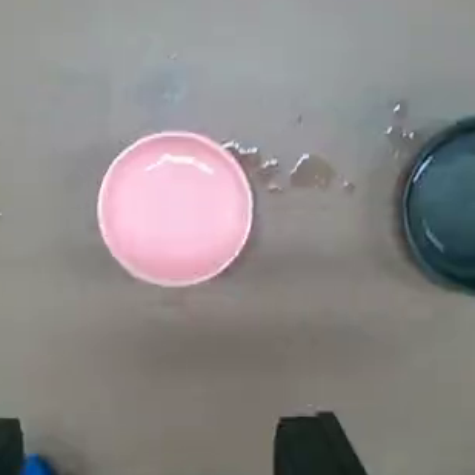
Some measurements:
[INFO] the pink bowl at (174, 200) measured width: 14 centimeters
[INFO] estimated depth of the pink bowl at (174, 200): 55 centimeters
